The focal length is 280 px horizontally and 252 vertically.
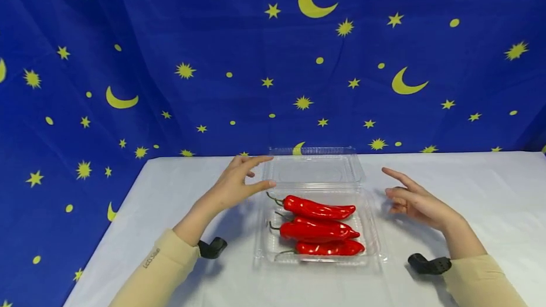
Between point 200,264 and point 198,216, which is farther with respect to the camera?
point 200,264

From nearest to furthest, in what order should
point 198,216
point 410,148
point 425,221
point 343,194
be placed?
point 198,216 → point 425,221 → point 343,194 → point 410,148

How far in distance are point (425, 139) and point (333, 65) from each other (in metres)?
0.315

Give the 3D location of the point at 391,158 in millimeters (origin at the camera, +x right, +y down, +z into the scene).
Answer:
(303, 16, 724)

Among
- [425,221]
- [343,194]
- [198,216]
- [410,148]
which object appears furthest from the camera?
[410,148]

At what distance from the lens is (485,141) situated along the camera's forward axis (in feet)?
2.293

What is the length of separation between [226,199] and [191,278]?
204 millimetres

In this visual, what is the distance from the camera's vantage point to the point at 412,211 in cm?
54.8

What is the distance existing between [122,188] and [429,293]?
0.672m

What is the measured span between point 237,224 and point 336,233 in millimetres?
215

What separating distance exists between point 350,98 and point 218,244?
44.7cm

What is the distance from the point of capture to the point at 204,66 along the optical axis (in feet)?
1.843

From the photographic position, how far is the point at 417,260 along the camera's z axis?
0.474 meters

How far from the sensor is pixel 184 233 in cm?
40.5

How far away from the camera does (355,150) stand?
0.728 m

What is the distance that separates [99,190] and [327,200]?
1.580 ft

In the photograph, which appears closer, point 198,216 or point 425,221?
point 198,216

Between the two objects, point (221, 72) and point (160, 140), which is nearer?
point (221, 72)

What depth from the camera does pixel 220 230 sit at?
57.6 cm

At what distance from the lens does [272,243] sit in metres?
0.548

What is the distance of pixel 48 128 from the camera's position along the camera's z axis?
444mm

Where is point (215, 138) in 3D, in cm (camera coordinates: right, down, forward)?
(-15.0, -4.3, 71.0)

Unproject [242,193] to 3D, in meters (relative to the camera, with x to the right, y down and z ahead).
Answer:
(-0.050, 0.075, 0.459)
